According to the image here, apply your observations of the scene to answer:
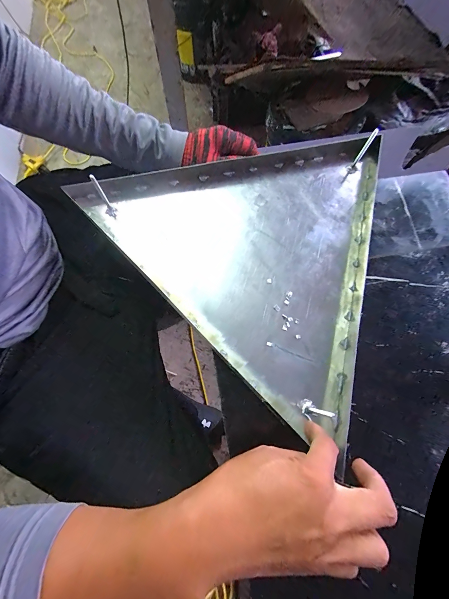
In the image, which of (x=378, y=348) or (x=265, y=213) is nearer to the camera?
(x=378, y=348)

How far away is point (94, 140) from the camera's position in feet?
1.179

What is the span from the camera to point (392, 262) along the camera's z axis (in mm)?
341

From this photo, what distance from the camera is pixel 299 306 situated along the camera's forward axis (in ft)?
1.036

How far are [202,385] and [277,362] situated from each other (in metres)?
0.605

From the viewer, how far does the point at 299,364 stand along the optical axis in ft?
0.964

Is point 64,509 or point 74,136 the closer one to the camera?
point 64,509

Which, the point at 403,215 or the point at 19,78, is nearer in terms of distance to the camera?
the point at 19,78

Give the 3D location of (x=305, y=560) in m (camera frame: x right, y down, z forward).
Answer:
(0.055, 0.176, 0.168)

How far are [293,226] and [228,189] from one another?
0.111m

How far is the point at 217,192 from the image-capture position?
1.218 ft

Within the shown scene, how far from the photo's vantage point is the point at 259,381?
0.942ft

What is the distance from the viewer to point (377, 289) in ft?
1.092

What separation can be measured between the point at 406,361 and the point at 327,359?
10.0cm

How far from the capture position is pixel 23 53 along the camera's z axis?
29.1 centimetres

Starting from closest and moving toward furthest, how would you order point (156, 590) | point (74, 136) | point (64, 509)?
point (156, 590), point (64, 509), point (74, 136)

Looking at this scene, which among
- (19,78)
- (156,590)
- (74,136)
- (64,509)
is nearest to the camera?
(156,590)

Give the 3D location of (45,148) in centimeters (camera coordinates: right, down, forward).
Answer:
(-78.0, -65.5, 108.3)

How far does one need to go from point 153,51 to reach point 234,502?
1921 millimetres

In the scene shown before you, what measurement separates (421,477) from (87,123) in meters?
0.582

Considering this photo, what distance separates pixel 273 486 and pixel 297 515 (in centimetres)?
2.2

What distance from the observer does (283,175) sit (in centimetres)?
38.1

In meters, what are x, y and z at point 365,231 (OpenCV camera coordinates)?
(0.202, -0.097, 0.357)
